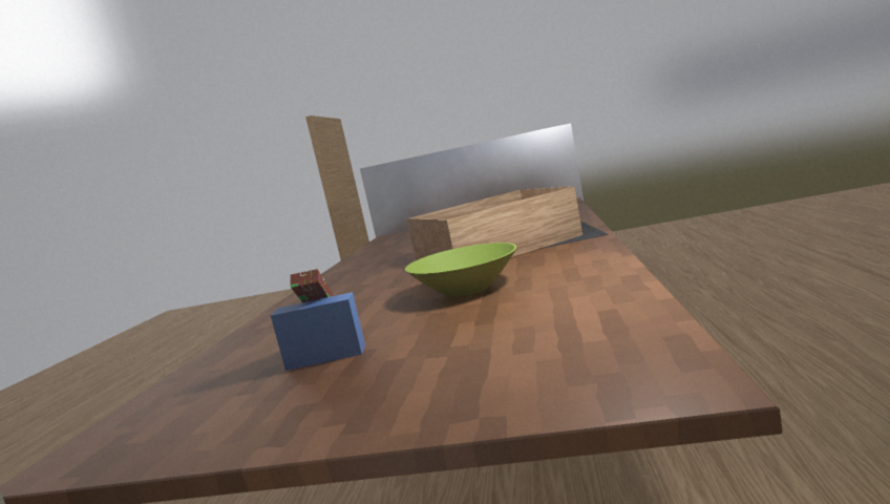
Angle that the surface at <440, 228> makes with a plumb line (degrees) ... 0
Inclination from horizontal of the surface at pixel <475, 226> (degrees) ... 90
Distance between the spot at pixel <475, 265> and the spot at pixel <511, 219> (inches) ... 14.3
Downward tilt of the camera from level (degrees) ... 10
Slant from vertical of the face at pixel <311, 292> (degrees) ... 49
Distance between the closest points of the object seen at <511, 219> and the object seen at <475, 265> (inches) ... 1.8
